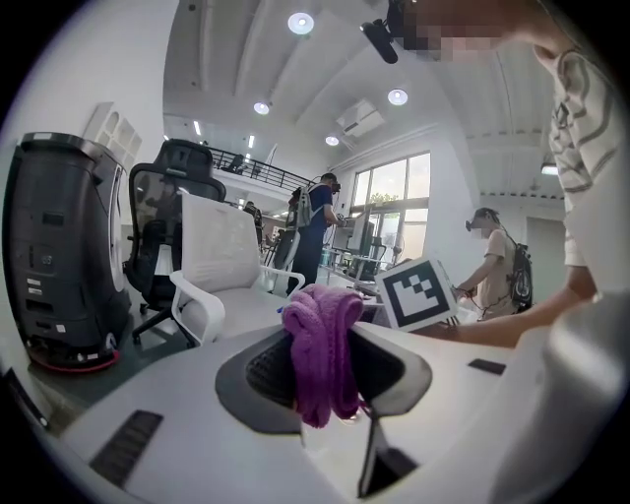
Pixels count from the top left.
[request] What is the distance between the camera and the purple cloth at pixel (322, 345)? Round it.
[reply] Estimated at 8 centimeters.
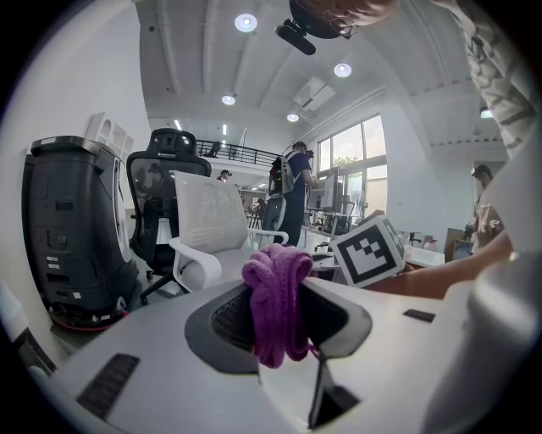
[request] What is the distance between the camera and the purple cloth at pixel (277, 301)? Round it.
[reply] Estimated at 8 centimeters.
